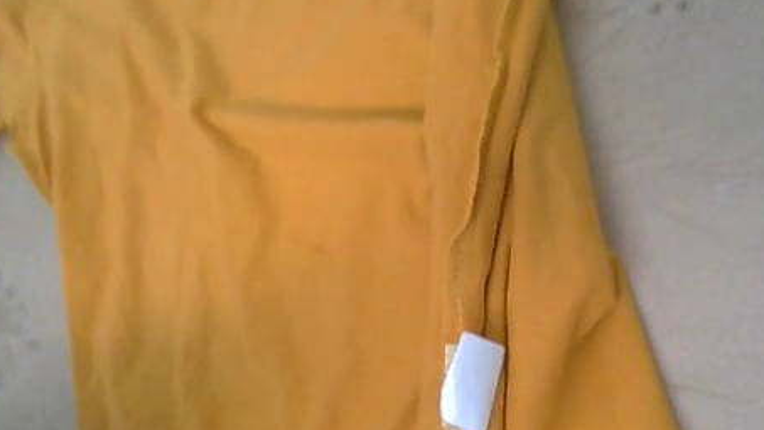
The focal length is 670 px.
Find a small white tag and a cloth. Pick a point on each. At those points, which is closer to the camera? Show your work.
Small white tag: pixel (469, 388), depth ~ 21.8 cm
Cloth: pixel (285, 107), depth ~ 33.9 cm
Compare the depths: 21.8 < 33.9
Closer to the camera: small white tag
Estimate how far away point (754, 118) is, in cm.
21.7
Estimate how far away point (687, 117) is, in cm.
22.9
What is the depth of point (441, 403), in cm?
21.9
